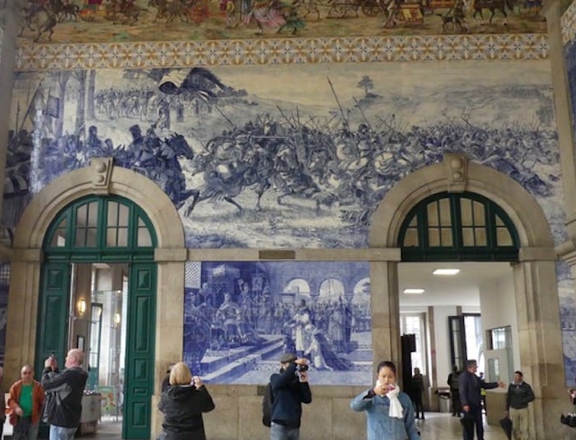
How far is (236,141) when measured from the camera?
12879mm

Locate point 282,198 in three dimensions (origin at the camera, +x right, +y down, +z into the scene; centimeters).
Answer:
(-10, -41, 1262)

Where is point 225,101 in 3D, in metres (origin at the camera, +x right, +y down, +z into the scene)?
(-1.20, -2.28, 13.06)

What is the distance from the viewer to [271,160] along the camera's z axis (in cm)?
1278

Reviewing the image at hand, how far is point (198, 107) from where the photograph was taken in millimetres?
13054

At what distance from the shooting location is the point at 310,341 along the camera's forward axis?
12102 mm

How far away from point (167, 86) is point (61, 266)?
400cm

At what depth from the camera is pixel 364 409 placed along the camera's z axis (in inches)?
191

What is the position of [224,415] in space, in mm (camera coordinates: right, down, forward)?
(-1097, 3384, 11771)

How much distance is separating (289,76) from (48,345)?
6.81 m

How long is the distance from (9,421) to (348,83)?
850 centimetres

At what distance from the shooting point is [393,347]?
39.4ft

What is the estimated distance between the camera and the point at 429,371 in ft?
81.8

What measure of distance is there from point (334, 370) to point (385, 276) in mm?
1919

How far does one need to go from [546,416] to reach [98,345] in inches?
513

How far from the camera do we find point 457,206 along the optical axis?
1289cm

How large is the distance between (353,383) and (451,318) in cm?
1432

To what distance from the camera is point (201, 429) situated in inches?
198
